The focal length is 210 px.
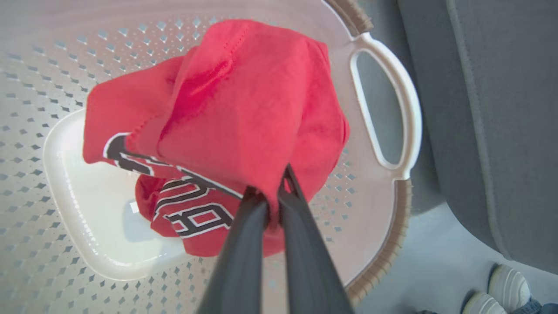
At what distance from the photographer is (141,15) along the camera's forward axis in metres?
0.14

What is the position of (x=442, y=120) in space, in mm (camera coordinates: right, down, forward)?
(243, -44, 308)

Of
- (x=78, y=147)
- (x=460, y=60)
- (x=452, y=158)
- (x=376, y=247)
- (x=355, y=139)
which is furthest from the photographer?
(x=452, y=158)

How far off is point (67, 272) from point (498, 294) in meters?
0.79

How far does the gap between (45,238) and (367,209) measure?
0.28 meters

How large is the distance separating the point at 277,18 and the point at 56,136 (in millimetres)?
231

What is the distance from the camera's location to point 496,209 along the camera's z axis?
260mm

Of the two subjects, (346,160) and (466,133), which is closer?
(346,160)

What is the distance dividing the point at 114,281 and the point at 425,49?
0.47 m

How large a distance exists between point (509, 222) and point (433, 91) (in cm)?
19.7

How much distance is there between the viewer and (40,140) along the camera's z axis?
185mm

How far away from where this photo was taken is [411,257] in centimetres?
38.9

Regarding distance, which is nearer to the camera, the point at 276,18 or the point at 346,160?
the point at 276,18

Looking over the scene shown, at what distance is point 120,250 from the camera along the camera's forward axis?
0.689ft

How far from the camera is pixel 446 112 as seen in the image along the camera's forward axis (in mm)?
297

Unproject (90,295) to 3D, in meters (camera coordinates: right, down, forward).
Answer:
(-0.164, 0.128, 0.176)

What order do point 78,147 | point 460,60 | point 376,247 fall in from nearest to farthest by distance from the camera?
point 376,247 < point 78,147 < point 460,60

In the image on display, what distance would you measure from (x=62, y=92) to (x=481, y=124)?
1.443ft

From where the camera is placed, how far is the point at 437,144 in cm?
32.9

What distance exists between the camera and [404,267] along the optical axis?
1.255ft

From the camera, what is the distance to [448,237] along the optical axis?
0.42 metres

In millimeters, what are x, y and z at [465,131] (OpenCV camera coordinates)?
(251, -25, 276)
